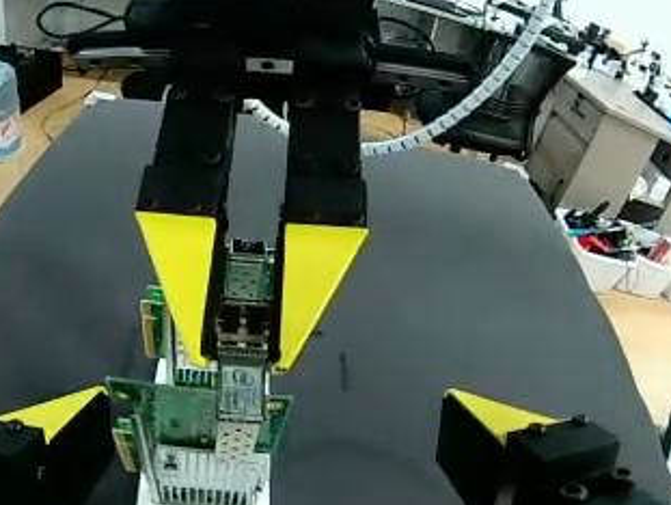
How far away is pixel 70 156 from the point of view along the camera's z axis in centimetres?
46.0

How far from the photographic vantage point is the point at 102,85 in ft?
7.482

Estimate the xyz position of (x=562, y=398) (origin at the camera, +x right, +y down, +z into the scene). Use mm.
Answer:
(215, 136, 373)

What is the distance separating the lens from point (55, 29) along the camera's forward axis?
2.558 meters

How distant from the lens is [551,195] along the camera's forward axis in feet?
6.331

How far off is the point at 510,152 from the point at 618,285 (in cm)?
82.8

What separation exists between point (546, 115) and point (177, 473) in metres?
2.228

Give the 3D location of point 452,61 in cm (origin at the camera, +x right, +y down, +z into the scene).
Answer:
(4.1, -6.4, 14.2)

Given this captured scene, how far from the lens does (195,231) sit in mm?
106

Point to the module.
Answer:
(247, 305)

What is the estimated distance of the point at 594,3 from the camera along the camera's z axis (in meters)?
2.461

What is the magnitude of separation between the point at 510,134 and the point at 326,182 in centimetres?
189.0

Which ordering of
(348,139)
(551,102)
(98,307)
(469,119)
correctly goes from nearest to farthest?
(348,139) < (98,307) < (469,119) < (551,102)

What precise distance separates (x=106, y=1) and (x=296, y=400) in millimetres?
3224

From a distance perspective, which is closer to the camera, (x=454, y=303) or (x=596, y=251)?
(x=454, y=303)

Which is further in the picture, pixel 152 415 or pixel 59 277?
pixel 59 277

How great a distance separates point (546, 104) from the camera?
6.434 feet

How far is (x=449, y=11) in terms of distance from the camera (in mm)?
2191
